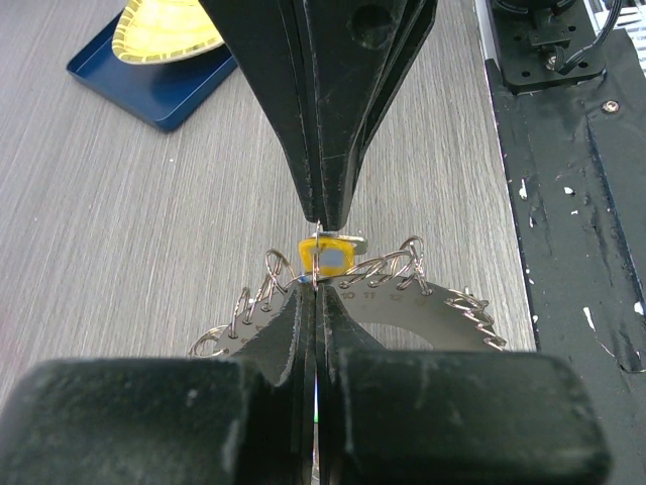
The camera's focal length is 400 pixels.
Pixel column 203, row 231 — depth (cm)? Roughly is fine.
Around 33 centimetres.
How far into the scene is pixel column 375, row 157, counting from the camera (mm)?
Looks like 319 millimetres.
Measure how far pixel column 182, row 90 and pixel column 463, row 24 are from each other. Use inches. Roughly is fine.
About 11 inches.
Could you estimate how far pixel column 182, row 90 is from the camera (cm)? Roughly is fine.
It's roughly 41 centimetres from the lens.
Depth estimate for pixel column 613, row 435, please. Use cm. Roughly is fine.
21 centimetres, roughly.
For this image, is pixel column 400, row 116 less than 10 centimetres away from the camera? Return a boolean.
false
